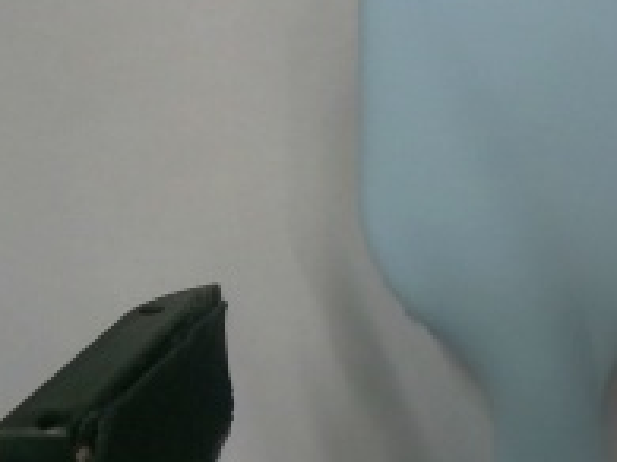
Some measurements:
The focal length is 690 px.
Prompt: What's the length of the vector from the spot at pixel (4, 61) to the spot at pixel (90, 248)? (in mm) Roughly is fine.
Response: 61 mm

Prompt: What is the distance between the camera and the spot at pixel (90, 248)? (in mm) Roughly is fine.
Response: 177 mm

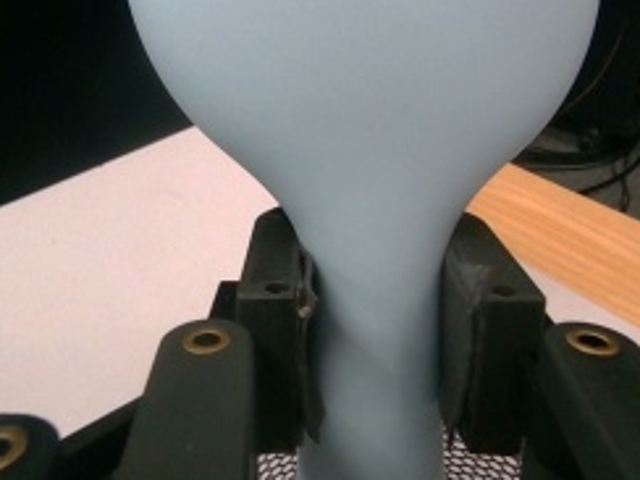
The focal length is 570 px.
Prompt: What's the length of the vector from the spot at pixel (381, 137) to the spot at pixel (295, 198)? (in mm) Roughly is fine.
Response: 16 mm

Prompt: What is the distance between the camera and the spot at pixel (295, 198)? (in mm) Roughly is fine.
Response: 85 mm

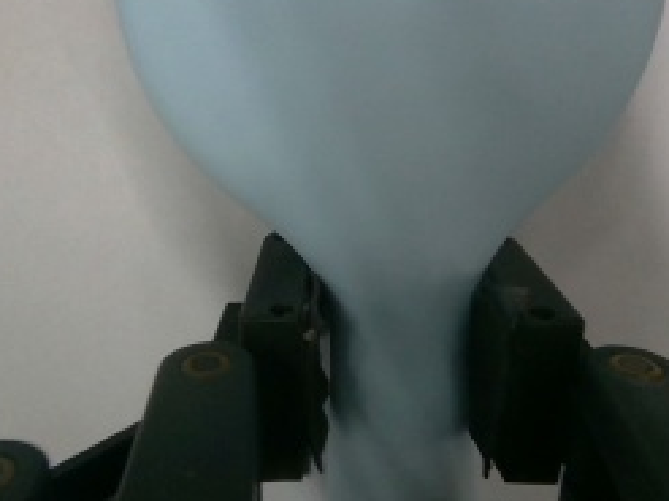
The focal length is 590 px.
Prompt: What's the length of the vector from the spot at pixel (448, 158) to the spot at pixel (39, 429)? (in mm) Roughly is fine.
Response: 91 mm

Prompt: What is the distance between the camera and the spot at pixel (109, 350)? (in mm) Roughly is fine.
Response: 108 mm

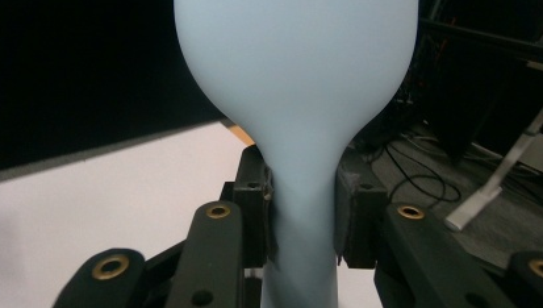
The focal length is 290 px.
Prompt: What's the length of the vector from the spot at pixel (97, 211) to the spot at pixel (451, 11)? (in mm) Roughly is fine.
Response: 1960 mm

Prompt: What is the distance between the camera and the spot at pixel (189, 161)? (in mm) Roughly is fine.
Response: 479 mm

